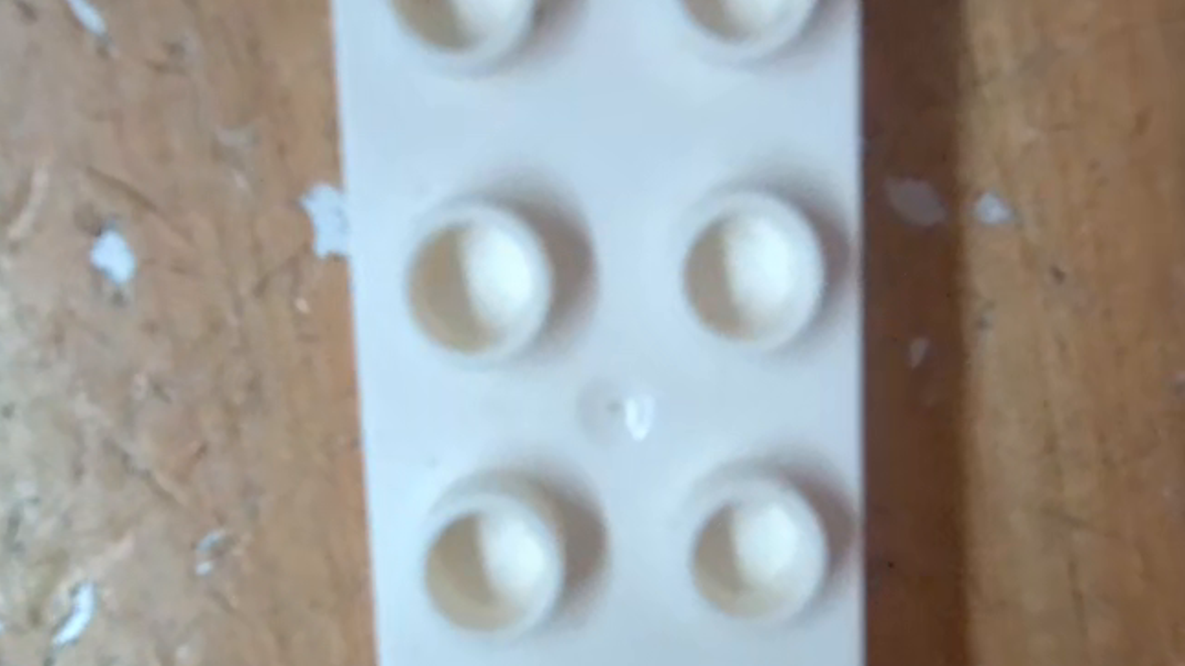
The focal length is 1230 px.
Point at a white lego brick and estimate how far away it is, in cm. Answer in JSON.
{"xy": [595, 6], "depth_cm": 7.5}
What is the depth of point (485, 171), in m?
0.075
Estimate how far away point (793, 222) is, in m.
0.076
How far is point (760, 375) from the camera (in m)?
0.079
